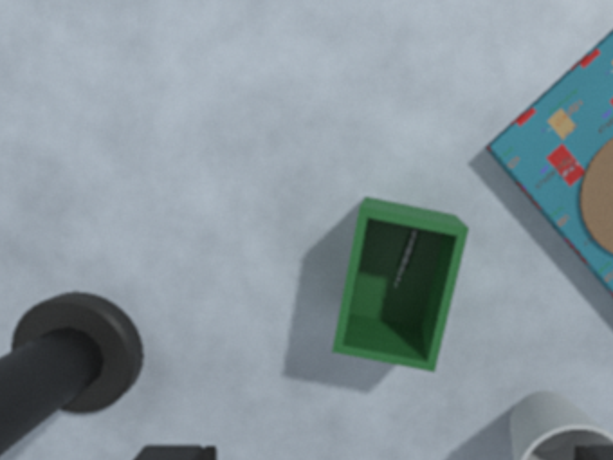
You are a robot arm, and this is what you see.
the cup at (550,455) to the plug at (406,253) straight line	19 cm
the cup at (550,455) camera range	41 cm
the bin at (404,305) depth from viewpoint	42 cm
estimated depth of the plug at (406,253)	41 cm
